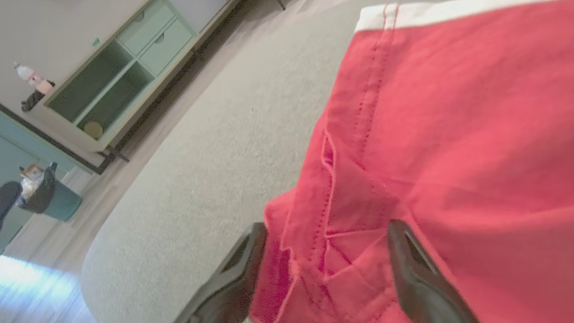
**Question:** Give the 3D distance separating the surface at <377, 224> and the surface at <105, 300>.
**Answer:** 1.1 feet

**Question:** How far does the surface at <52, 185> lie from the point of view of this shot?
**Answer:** 6.2 feet

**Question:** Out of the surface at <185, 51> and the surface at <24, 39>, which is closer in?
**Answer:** The surface at <24, 39>

